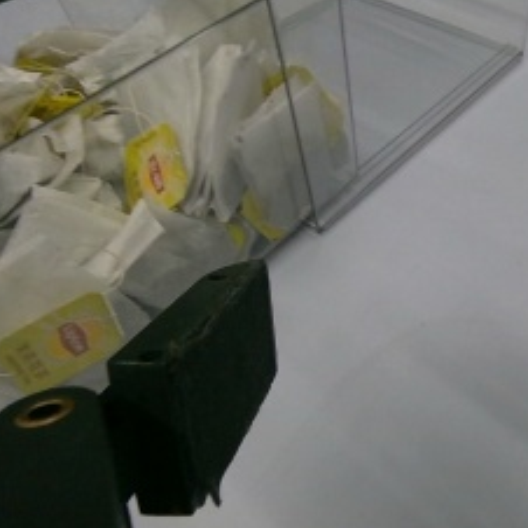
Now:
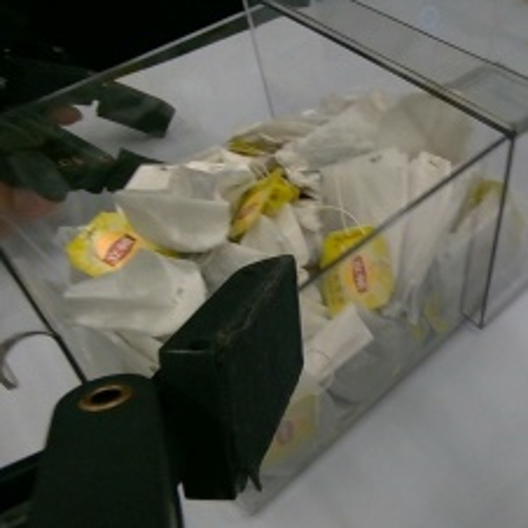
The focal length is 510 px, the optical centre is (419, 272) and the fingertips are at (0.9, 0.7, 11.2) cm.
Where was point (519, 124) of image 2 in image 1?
out of view
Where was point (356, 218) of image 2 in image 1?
[151, 118]
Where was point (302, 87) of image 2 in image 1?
[111, 6]
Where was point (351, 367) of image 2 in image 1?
[157, 271]
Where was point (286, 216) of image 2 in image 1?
[74, 126]
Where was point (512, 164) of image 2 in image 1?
[278, 27]
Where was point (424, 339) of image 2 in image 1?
[250, 245]
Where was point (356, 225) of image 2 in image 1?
[151, 125]
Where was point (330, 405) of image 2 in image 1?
[134, 311]
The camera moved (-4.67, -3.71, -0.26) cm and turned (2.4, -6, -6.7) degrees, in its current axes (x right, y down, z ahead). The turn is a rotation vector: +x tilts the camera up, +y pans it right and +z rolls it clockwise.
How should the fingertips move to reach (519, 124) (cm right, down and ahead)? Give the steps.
Match in image 1: out of view, so can't triangulate
Depth: about 15.5 cm
Right of the camera = (x - centre x) * depth / focal length = (519 - 419) * 15.5 / 510 = 3.0 cm
Down from the camera = (y - centre y) * depth / focal length = (124 - 272) * 15.5 / 510 = -4.5 cm
Offset = (right, down, depth) - fingertips = (3.0, -4.5, 15.5) - (0.9, 0.7, 11.2) = (2.1, -5.2, 4.3) cm
Between the fingers? no
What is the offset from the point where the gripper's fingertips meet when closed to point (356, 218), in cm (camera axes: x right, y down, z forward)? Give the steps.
Match in image 1: (151, 118)
Lens distortion: small
Corrected for the turn = (151, 118) rotated by (-2.4, 6, 6.7) degrees = (236, 122)
Parallax in x = 236 - 356 = -120 px
Pixels from centre = 236 - 419 = -183 px
Depth = (focal length * move right - pixels from centre * move ahead) / parallax = (510 * (-4.67) - (-183) * (-0.26)) / (-120) = (-2381.7 - 47.58) / (-120) = -2429.28 / (-120) = 20.2 cm
Right of the camera = (x - centre x) * depth / focal length = (356 - 419) * 20.2 / 510 = -2.5 cm
Down from the camera = (y - centre y) * depth / focal length = (218 - 272) * 20.2 / 510 = -2.1 cm
Offset = (right, down, depth) - fingertips = (-2.5, -2.1, 20.2) - (0.9, 0.7, 11.2) = (-3.4, -2.8, 9.0) cm
Between the fingers? no
